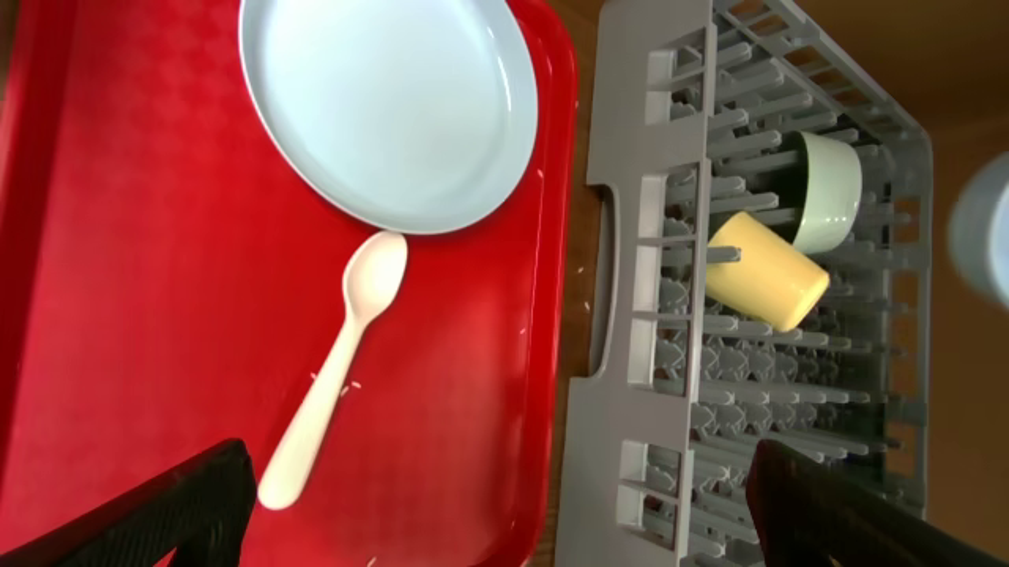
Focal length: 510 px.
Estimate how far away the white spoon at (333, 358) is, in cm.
26.9
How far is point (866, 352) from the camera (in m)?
0.574
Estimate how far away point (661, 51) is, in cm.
37.1
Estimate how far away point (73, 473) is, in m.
0.218
